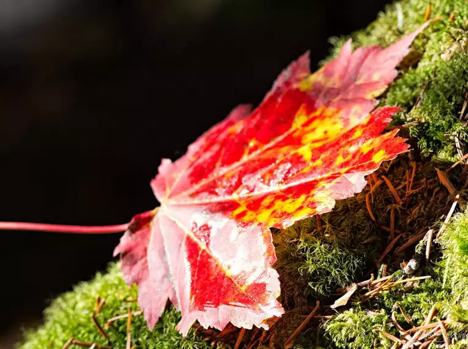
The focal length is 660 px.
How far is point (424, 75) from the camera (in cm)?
17.3
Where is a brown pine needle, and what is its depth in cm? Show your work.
Position in the image: (301, 326)
Edge pixels: (284, 347), (319, 302)
Apparent size = sqrt((319 - 284)^2 + (347 - 302)^2) = 57 px
True size: about 1.3 cm
Distance = focal length * true size / apparent size = 660 * 1.3 / 57 = 15.1 cm
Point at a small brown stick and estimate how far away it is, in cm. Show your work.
Position in the image: (448, 215)
Edge pixels: (437, 238), (459, 194)
Apparent size = sqrt((459 - 437)^2 + (238 - 194)^2) = 49 px
True size: about 1.1 cm
Distance = focal length * true size / apparent size = 660 * 1.1 / 49 = 14.8 cm
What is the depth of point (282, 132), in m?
0.17
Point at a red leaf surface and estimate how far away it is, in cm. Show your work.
Position in the image: (259, 188)
Edge pixels: (144, 311), (425, 24)
Apparent size = sqrt((425 - 144)^2 + (311 - 24)^2) = 402 px
True size: about 10.0 cm
Distance = focal length * true size / apparent size = 660 * 10.0 / 402 = 16.4 cm
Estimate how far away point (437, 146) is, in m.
0.16
